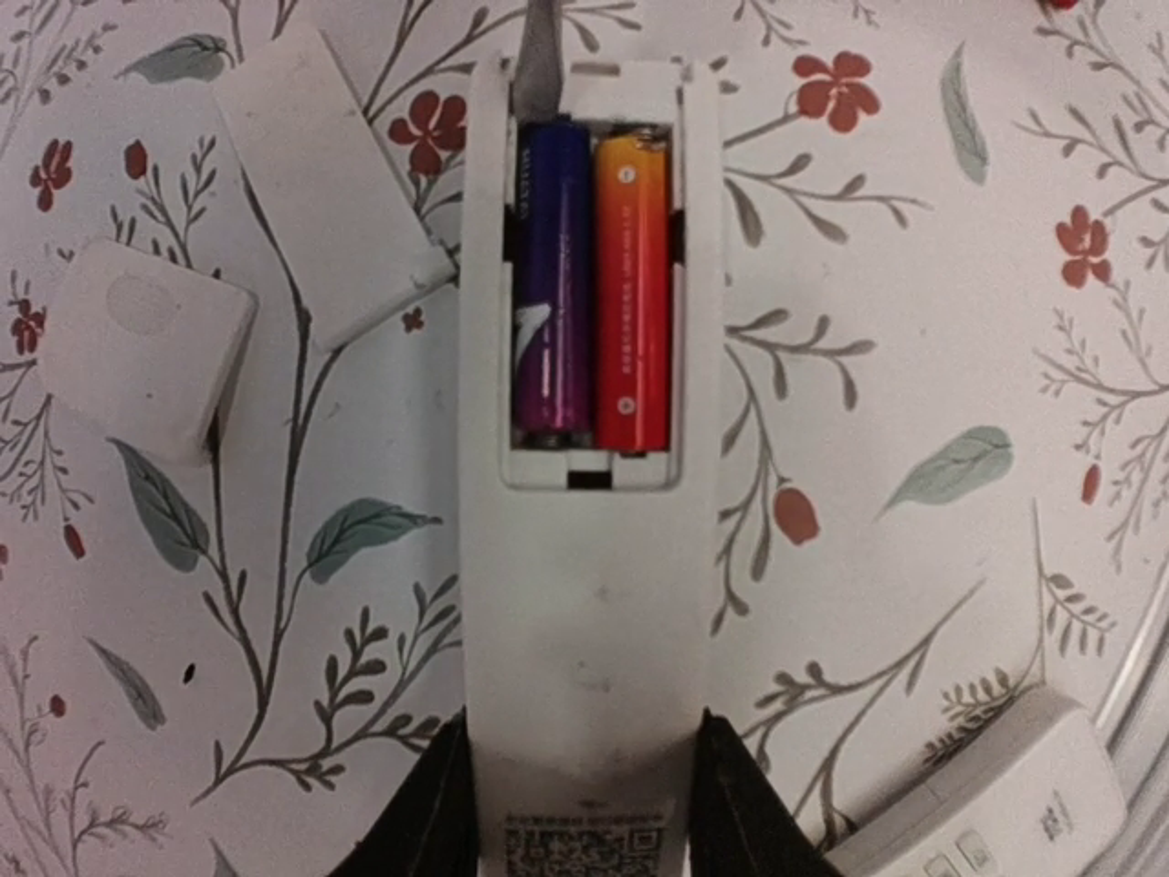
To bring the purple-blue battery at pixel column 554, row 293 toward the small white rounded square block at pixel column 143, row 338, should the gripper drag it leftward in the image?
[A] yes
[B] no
[A]
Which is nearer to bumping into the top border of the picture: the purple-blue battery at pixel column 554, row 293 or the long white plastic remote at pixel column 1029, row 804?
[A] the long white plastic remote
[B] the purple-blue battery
[B]
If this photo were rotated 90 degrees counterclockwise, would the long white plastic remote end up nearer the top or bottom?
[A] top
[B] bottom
[A]
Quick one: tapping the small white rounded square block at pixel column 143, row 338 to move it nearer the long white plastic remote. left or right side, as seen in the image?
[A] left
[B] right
[A]
